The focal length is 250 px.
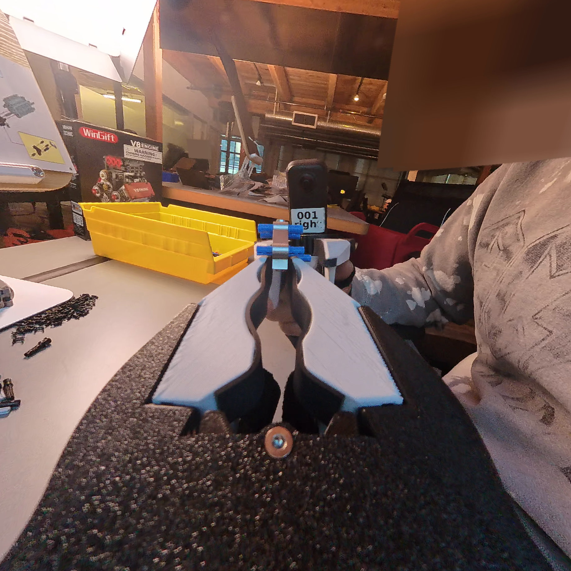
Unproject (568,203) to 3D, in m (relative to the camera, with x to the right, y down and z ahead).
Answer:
(0.203, -0.059, 0.181)

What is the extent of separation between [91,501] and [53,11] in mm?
827

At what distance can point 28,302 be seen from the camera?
12.58 inches

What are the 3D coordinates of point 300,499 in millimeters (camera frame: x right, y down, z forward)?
(3, 38, 45)

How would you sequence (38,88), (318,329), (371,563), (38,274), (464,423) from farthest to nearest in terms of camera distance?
(38,274) > (38,88) > (318,329) > (464,423) > (371,563)

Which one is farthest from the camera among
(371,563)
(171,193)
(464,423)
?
(171,193)

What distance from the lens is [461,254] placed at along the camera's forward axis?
0.33 meters

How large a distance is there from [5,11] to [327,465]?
856mm

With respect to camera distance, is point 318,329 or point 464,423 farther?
point 318,329

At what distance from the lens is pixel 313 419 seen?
0.721 feet

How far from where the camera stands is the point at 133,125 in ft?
12.51

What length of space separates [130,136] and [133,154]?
0.04m

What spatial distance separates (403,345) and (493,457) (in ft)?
0.62

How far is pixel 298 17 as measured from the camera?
324.1 cm

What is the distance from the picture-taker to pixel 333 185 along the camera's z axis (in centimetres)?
484.0

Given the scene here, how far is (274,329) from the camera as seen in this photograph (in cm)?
36.7

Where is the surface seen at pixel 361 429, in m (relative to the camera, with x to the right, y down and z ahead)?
(0.018, 0.035, 0.061)

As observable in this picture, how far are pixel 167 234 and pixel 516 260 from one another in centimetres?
46.9

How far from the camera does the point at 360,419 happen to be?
62 millimetres

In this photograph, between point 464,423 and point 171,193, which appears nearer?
point 464,423

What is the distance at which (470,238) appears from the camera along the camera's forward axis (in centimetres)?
30.0

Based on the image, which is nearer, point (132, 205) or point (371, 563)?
point (371, 563)

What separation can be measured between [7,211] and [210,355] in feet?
7.61
